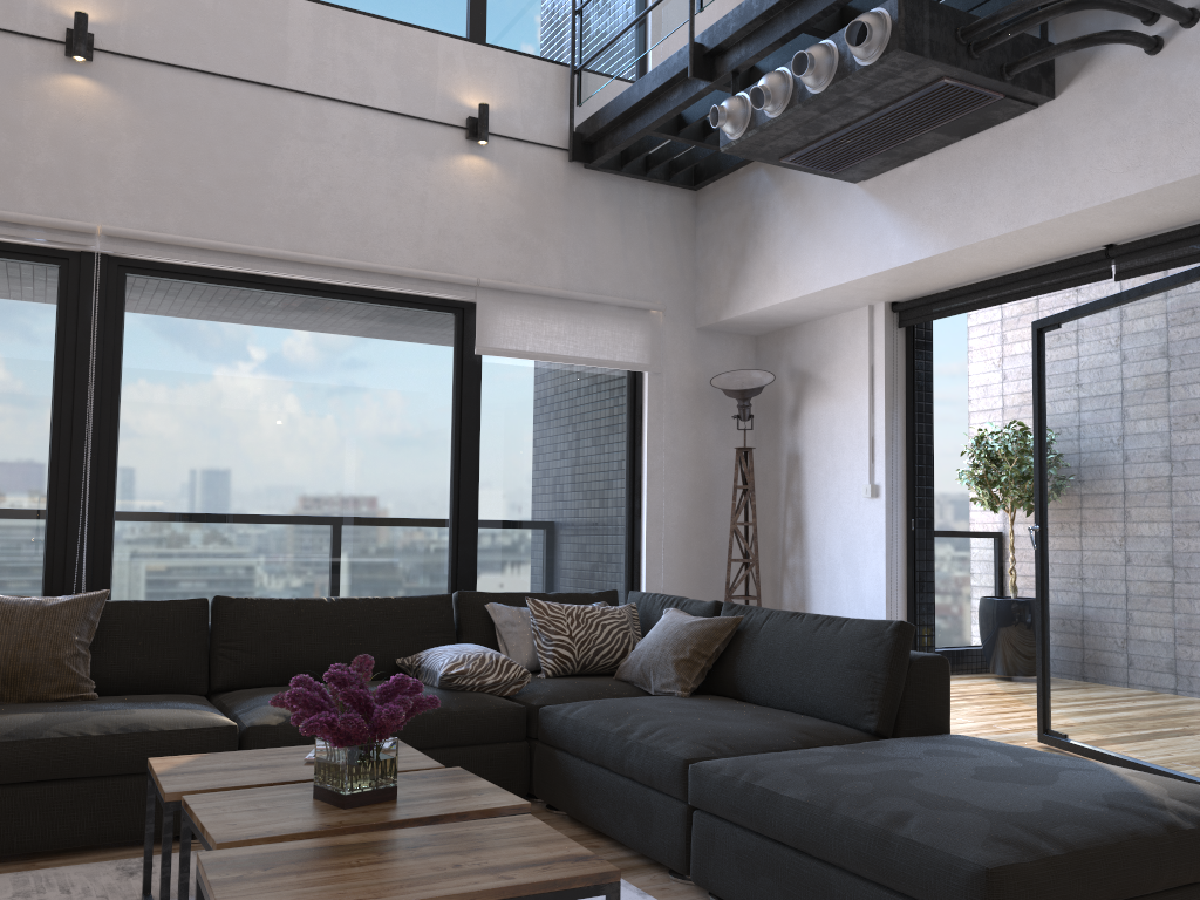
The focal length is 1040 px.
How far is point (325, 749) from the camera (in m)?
2.740
